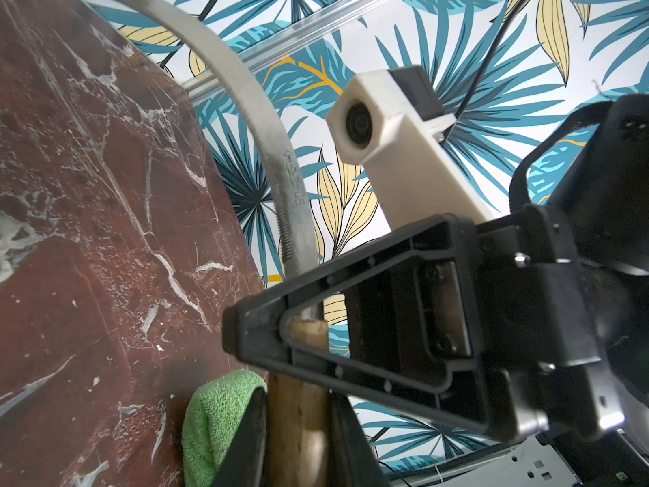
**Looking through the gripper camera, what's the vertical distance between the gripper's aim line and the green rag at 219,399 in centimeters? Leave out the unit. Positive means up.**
-11.8

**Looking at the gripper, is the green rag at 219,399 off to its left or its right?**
left

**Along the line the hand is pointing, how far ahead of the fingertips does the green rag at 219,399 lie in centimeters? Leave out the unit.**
8.1

